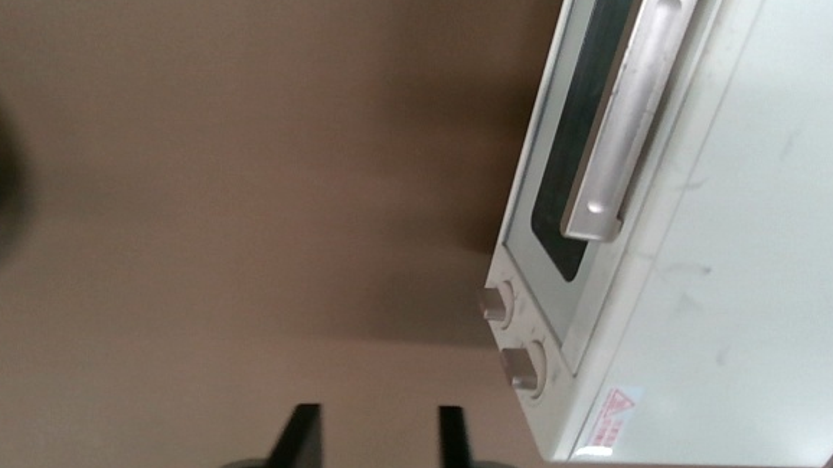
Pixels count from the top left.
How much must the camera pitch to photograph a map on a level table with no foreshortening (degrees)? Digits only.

29

